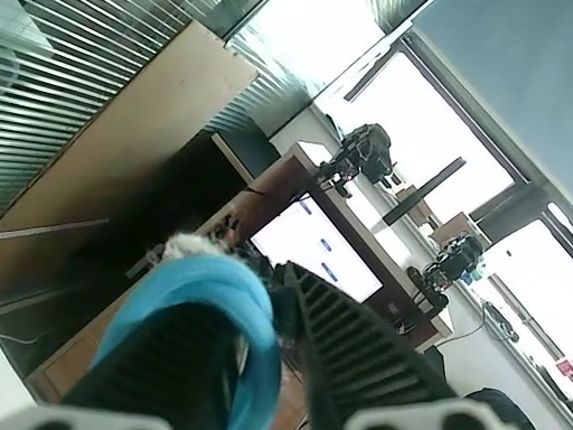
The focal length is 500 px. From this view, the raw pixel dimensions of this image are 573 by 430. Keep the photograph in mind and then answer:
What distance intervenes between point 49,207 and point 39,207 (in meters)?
0.033

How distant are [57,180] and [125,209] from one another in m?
0.380

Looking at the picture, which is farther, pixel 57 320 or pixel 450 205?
pixel 450 205

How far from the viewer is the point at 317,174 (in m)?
1.204

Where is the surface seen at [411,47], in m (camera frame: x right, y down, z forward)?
(0.467, -0.626, 1.854)

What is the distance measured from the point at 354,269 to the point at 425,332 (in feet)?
0.829

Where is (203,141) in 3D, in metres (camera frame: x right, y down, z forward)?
(-0.261, -0.230, 1.582)

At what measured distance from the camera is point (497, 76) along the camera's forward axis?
172.6cm

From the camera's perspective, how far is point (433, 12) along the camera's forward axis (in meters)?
1.768

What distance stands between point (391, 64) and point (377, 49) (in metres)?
0.120

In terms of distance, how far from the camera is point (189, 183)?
169.7cm

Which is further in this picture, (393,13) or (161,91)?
(393,13)

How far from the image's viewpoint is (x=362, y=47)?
177.6 centimetres

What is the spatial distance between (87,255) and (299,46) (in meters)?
0.941

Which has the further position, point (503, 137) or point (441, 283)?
point (503, 137)

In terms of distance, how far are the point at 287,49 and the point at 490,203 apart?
3.310 ft

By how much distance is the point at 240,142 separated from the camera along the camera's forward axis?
5.399ft

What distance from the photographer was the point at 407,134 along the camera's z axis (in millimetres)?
1988

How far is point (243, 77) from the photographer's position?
1442 millimetres

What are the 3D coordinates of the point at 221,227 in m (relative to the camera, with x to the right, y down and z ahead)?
(-0.162, 0.032, 1.256)

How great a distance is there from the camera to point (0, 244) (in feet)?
4.105
